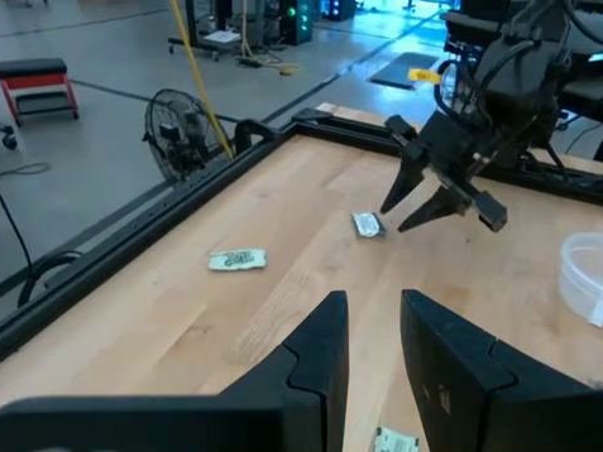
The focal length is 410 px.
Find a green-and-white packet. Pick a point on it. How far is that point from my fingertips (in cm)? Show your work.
Where the fingertips would meet: pixel (371, 303), depth ≈ 11.0 cm
Green-and-white packet: pixel (242, 259), depth ≈ 45.5 cm
Forward = object depth - fingertip depth = 45.5 - 11.0 = 34.5 cm
Right of the fingertips ≈ -11.1 cm
Down from the fingertips ≈ 1.2 cm
Straight-line distance = sqrt(forward^2 + right^2 + down^2) = sqrt(34.5^2 + (-11.1)^2 + 1.2^2) = 36.3 cm
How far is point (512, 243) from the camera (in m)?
0.521
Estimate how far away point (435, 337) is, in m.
0.078
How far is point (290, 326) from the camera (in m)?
0.385
